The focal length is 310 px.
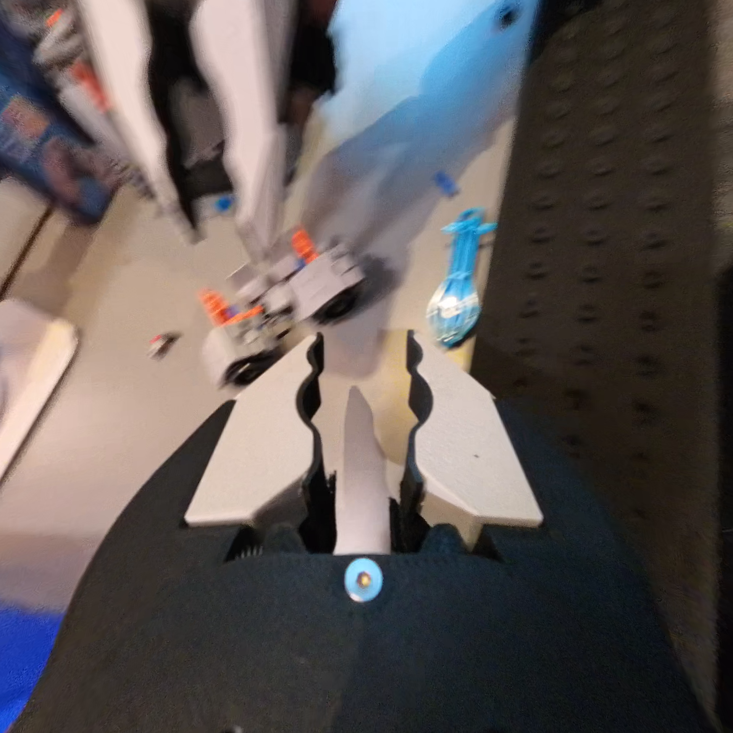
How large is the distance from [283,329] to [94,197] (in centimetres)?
29.4

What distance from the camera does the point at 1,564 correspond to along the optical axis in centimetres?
23.4

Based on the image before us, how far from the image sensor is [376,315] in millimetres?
202

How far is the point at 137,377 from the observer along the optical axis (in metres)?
0.249

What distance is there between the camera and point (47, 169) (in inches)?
11.35

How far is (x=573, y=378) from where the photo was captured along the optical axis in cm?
14.0

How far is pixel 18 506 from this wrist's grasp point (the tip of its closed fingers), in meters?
0.321

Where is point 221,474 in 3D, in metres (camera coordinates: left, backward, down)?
(0.033, -0.070, 0.025)

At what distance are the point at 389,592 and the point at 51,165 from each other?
0.447 meters

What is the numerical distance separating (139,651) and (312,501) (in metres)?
0.038

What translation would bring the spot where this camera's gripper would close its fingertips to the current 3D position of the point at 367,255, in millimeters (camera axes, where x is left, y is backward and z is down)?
(-1, -67, -64)

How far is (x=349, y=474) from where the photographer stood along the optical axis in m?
0.177

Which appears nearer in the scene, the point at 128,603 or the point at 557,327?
the point at 128,603

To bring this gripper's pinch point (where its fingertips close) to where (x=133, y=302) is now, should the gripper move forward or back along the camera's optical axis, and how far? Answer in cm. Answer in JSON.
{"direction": "forward", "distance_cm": 12.5}

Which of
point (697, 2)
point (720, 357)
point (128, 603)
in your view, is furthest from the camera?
point (697, 2)

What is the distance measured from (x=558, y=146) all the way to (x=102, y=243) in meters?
0.410

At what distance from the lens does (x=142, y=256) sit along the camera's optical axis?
29.2cm

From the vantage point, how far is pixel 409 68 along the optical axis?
26.1 centimetres

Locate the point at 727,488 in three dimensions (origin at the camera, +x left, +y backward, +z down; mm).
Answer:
(-145, -123, 49)

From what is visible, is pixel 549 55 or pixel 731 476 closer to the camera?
pixel 731 476

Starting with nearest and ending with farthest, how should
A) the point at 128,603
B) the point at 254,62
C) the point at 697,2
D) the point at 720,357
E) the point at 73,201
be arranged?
1. the point at 128,603
2. the point at 254,62
3. the point at 720,357
4. the point at 697,2
5. the point at 73,201

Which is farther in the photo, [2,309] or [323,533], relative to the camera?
[2,309]

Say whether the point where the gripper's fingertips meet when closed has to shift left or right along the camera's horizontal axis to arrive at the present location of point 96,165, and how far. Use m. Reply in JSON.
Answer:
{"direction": "left", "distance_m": 0.283}

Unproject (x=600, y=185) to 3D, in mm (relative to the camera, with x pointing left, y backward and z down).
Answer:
(-124, -163, -96)

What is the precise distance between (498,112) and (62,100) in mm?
392

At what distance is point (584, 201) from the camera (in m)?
0.163

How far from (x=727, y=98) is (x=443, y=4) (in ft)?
0.787
